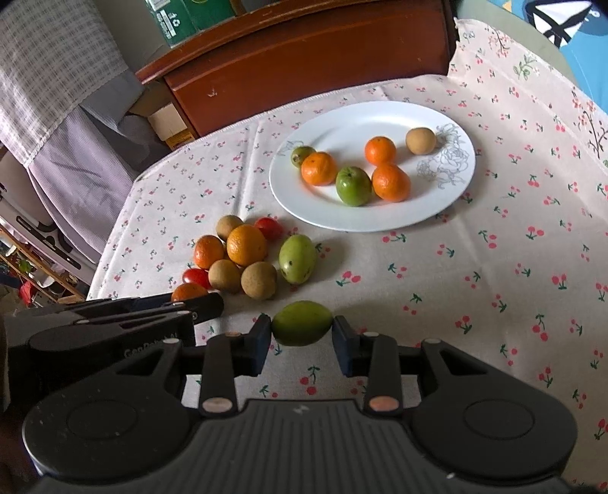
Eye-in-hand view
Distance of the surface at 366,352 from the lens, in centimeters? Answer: 9.5
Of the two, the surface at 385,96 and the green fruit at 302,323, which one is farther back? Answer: surface at 385,96
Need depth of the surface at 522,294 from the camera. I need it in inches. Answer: 5.6
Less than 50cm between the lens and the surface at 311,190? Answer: Yep
